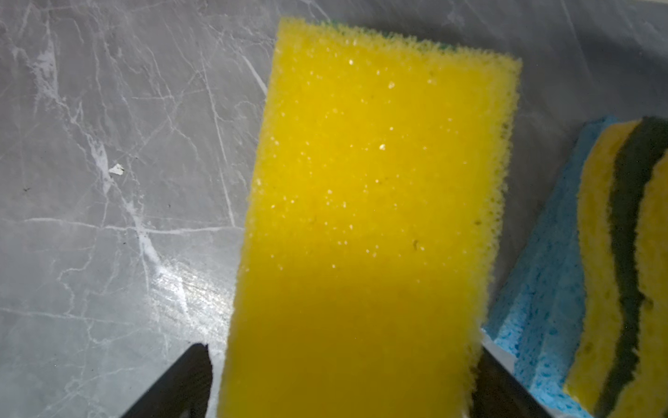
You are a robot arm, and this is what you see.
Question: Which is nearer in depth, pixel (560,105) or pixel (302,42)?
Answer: Pixel (302,42)

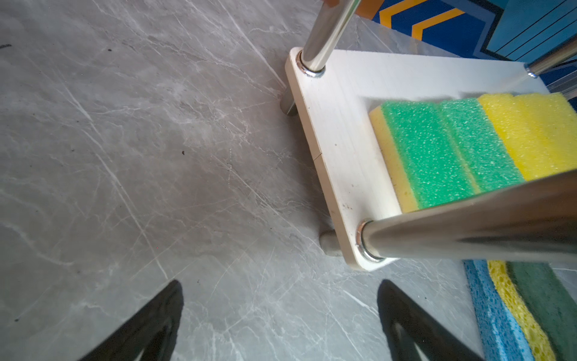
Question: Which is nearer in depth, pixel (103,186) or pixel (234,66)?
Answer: Pixel (103,186)

